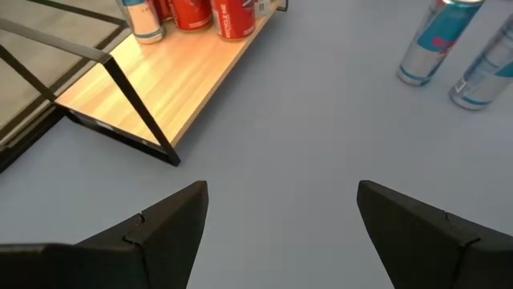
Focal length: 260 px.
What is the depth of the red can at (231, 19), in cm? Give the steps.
Actual size ≈ 6.2 cm
Opposite edges: (214, 19), (255, 19)
Size in pixels = 255 - 214 = 41 px
Depth = focal length · actual size / size in pixels = 260 · 6.2 / 41 = 39.3 cm
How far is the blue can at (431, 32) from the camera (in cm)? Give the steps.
Actual size ≈ 4.9 cm
Opposite edges: (421, 25), (451, 46)
Size in pixels = √((451 - 421)² + (46 - 25)²) = 37 px
Depth = focal length · actual size / size in pixels = 260 · 4.9 / 37 = 34.4 cm
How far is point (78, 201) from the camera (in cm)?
32.0
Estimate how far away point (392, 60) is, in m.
0.442
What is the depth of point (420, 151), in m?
0.345
